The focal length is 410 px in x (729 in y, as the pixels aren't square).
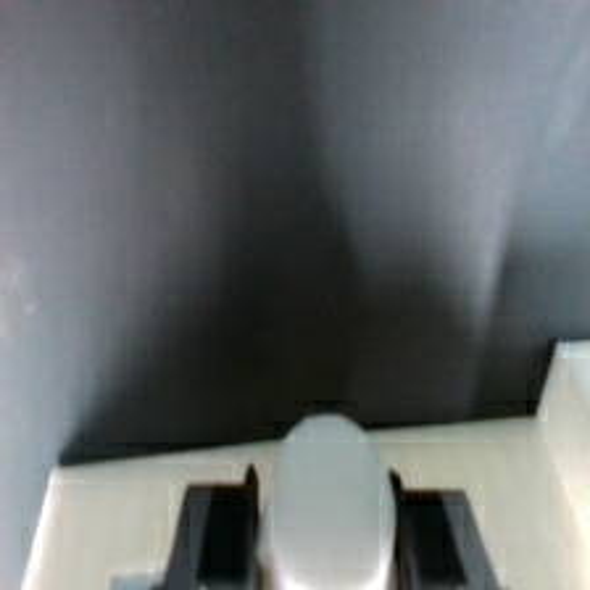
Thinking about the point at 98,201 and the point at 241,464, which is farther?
the point at 241,464

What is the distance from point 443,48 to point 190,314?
0.187 ft

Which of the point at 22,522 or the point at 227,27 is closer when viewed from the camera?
the point at 227,27

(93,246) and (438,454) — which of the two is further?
(438,454)

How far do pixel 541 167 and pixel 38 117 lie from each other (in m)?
0.09

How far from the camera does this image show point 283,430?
103 mm

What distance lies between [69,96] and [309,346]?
5.4cm

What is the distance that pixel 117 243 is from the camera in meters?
0.08

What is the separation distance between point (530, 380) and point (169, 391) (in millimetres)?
88

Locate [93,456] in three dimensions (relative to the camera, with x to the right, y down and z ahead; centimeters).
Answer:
(-4.9, 2.2, 10.0)

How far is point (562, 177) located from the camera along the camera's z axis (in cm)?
8.5

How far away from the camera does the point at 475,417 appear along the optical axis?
4.26 inches

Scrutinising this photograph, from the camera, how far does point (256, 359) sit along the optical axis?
3.71 inches

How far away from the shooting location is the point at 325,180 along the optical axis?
0.08 metres

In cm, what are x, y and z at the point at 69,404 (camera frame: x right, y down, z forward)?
(-5.1, 1.4, 9.4)

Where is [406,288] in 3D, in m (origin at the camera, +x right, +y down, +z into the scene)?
(0.024, 0.000, 0.091)

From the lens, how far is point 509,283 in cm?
9.4

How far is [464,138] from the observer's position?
0.08m

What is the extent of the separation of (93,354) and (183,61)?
1.69 inches

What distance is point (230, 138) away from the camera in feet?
0.25
